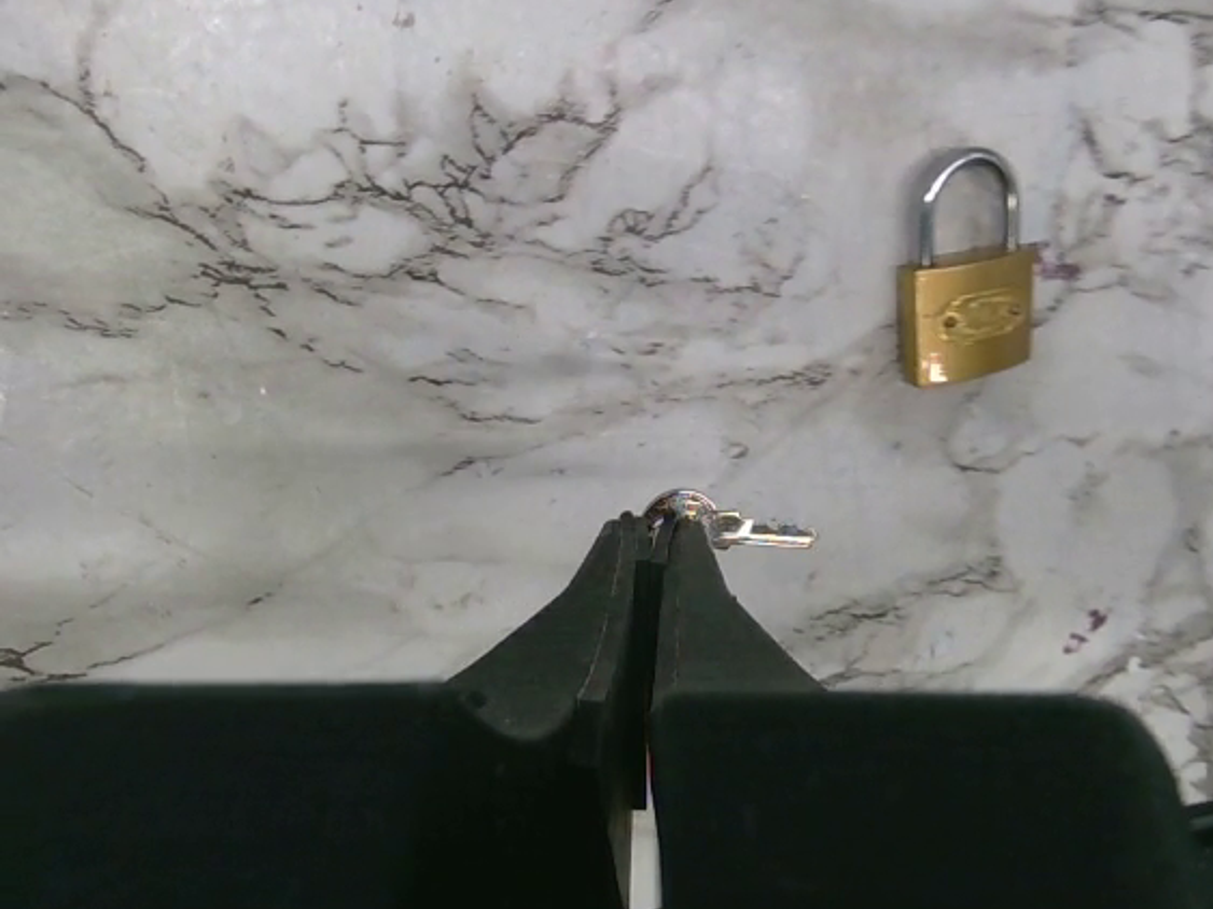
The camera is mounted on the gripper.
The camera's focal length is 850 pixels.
* **the small brass padlock @ [964, 306] camera distance:** 21 cm
* **physical length of the small brass padlock @ [964, 306]:** 6 cm
